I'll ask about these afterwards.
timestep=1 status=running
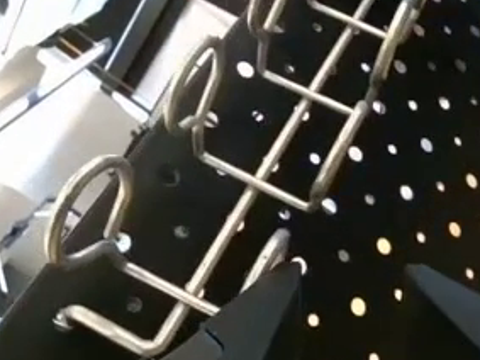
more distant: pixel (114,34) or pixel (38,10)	Pixel (114,34).
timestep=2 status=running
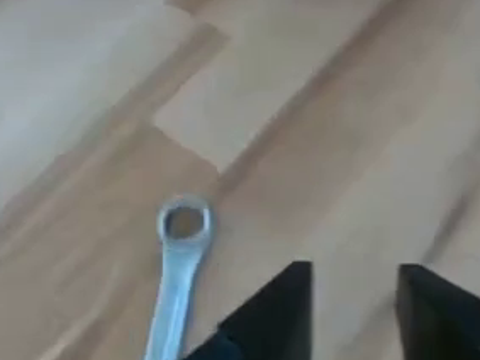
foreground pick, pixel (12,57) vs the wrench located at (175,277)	The wrench located at (175,277).
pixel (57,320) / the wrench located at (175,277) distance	0.05 m.
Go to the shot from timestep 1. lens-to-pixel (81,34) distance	5.52 m.
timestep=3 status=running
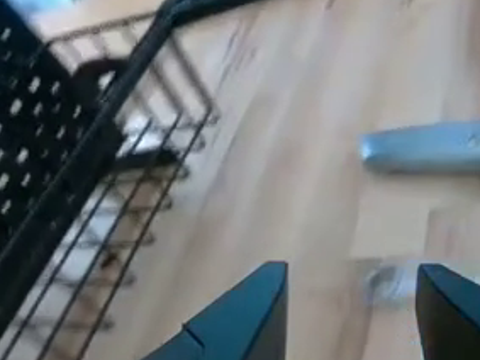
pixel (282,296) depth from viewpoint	0.09 m.
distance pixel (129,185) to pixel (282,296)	0.41 m.
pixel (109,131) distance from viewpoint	0.50 m.
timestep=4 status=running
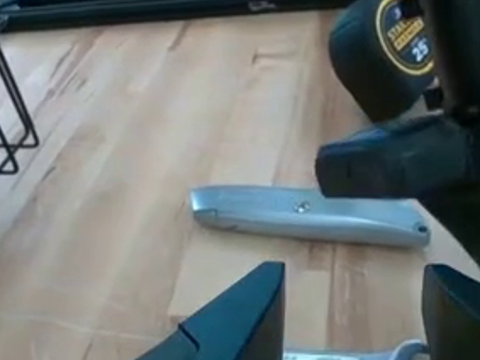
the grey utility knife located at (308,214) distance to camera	0.31 m.
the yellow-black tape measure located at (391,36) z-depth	0.36 m.
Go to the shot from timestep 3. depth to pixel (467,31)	0.41 m.
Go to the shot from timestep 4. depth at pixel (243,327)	0.08 m.
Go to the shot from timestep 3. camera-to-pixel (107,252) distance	0.44 m.
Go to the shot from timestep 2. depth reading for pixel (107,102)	0.25 m.
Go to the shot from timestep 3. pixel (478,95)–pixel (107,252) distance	0.30 m.
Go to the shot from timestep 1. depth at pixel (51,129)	5.32 m.
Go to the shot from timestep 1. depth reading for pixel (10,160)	5.18 m.
